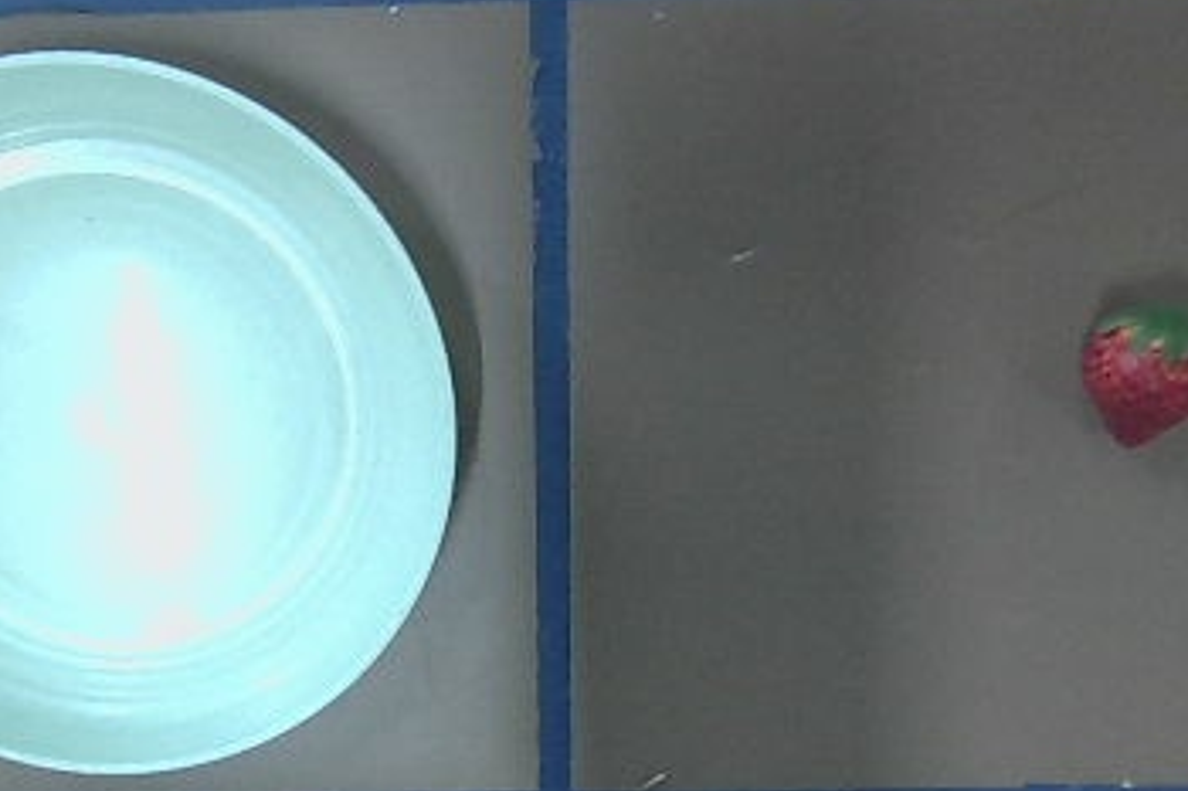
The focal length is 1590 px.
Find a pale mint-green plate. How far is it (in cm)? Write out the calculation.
Pixel: (86, 398)
Opposite edges: (89, 56), (89, 768)
Span in the image = 768 - 56 = 712 px
True span ≈ 19.4 cm
Distance = focal length × true span / span in the image = 1590 × 19.4 / 712 = 43.3 cm
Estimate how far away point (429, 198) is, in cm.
42.7
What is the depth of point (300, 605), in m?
0.446
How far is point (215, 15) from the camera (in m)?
0.417
